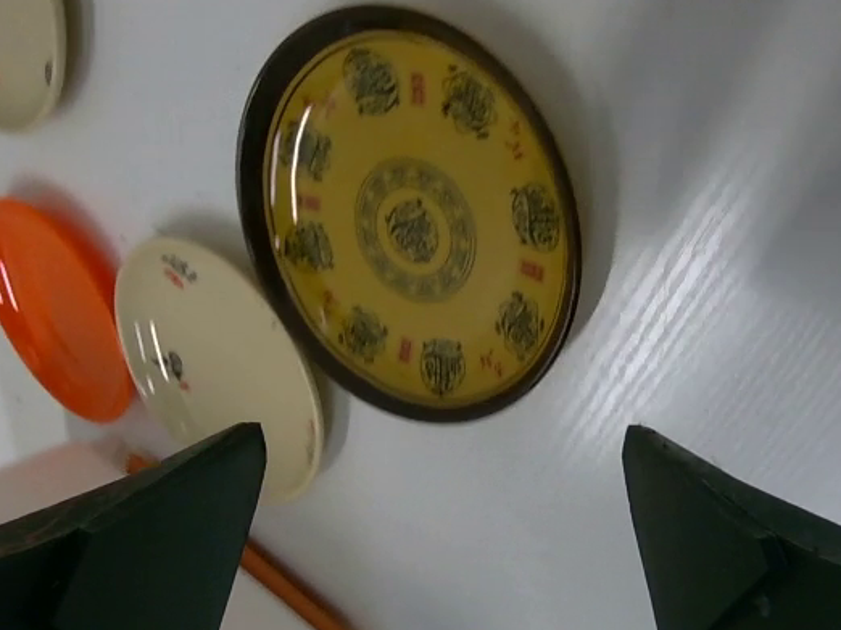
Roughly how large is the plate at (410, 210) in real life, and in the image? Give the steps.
Real size ≈ 14.7 cm
Opposite edges: (329, 15), (488, 413)
Apparent size = √((488 - 329)² + (413 - 15)²) = 429 px
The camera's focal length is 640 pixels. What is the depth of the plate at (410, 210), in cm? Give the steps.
Depth = focal length × real size / apparent size = 640 × 14.7 / 429 = 21.9 cm
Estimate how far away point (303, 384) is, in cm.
30.0
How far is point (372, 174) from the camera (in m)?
0.235
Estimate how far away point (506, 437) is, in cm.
26.0
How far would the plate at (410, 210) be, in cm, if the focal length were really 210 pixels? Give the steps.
Depth = focal length × real size / apparent size = 210 × 14.7 / 429 = 7.2 cm
